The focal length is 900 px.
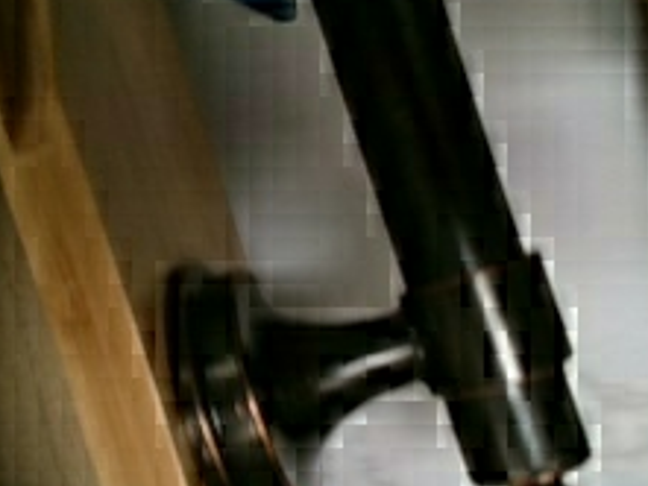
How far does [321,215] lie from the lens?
0.784 feet

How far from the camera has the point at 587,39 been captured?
229 mm

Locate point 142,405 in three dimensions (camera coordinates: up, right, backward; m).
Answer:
(-0.023, -0.025, -0.127)

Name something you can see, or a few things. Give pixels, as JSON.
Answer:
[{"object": "bar", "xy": [429, 203]}]

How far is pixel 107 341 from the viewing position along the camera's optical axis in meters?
0.126

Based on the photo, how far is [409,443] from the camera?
0.237 m

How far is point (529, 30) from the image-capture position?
231mm

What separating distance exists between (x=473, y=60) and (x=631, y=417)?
101 millimetres

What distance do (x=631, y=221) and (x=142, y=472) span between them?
15.0 centimetres

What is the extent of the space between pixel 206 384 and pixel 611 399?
131mm

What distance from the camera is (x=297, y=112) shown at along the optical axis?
239mm

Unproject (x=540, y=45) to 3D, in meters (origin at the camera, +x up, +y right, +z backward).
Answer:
(0.051, 0.055, -0.231)

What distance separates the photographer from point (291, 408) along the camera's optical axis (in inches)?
5.83

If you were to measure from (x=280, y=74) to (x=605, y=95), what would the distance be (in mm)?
84

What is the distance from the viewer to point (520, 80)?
232mm
